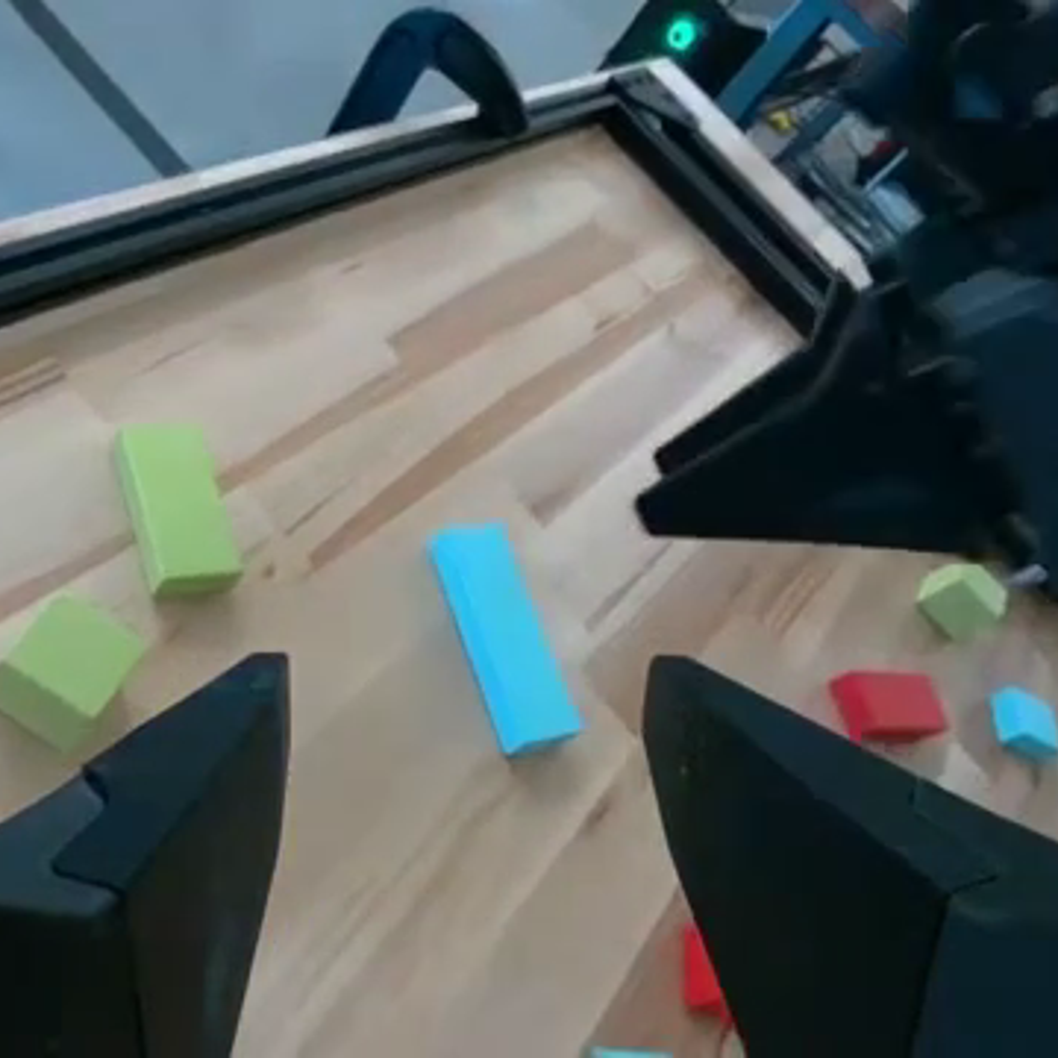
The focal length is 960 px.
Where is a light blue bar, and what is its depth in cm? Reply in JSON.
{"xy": [506, 639], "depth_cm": 36.3}
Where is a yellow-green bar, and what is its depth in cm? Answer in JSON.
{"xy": [177, 509], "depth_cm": 32.3}
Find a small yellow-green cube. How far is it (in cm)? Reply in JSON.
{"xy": [965, 601], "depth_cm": 53.0}
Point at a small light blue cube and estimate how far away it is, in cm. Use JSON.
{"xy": [1030, 724], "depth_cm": 50.4}
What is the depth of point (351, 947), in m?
0.29
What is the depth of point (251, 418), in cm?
37.6
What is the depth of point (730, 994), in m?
0.09
